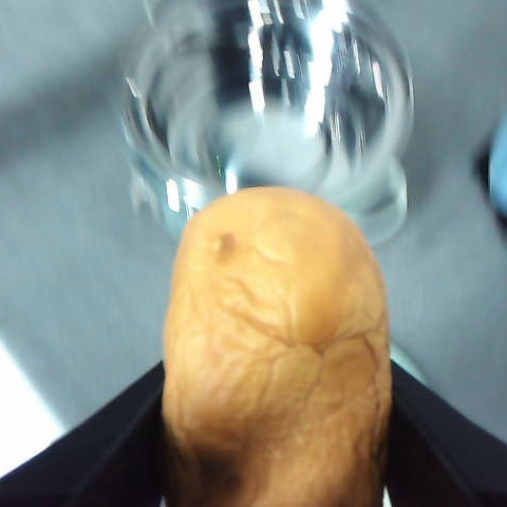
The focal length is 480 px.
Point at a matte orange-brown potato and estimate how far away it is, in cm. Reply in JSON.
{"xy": [277, 395], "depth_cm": 8.1}
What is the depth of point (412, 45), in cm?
57.6
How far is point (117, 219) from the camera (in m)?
0.49
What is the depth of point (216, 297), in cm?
9.0
